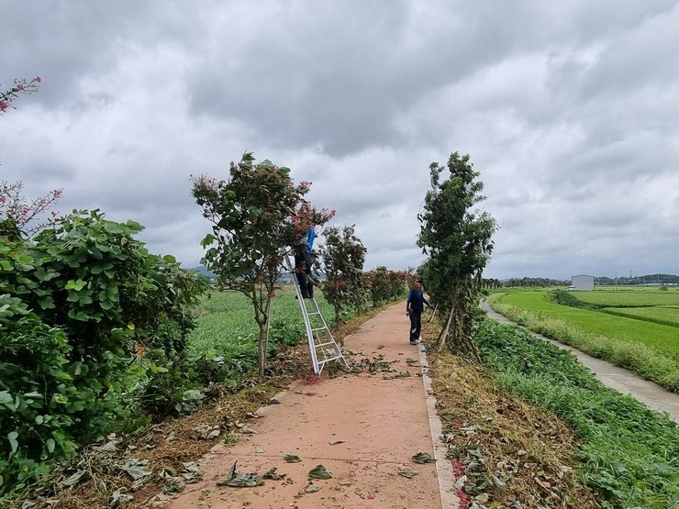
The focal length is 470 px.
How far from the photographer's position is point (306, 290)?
8172 mm

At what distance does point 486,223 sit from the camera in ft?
33.2

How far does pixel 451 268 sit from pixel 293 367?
4.27 m

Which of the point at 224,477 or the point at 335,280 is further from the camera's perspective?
the point at 335,280

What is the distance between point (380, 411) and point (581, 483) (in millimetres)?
2188

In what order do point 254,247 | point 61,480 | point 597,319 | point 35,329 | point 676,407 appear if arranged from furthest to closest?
1. point 597,319
2. point 676,407
3. point 254,247
4. point 61,480
5. point 35,329

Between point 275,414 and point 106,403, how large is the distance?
2.21m

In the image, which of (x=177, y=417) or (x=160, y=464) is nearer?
(x=160, y=464)

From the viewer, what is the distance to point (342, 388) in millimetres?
6863

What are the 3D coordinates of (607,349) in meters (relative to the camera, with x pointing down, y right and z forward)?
(3.63, 10.20, 17.89)

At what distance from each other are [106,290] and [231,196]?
10.3 ft

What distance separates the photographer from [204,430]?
15.9 feet

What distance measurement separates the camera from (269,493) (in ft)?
11.6

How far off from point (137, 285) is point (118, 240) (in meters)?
0.40

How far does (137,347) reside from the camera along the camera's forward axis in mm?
4289

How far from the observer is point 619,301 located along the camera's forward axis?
49094 millimetres

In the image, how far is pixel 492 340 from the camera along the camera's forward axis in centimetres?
1430

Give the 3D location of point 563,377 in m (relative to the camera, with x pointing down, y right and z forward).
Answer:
(3.02, 5.50, 11.55)

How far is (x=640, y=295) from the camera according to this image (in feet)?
197

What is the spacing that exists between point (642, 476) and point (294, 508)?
4.37 m

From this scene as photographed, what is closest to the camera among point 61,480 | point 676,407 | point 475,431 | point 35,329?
point 35,329

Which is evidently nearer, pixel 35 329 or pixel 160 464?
pixel 35 329

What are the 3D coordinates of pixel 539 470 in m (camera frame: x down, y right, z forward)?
(2.04, 1.88, 4.44)
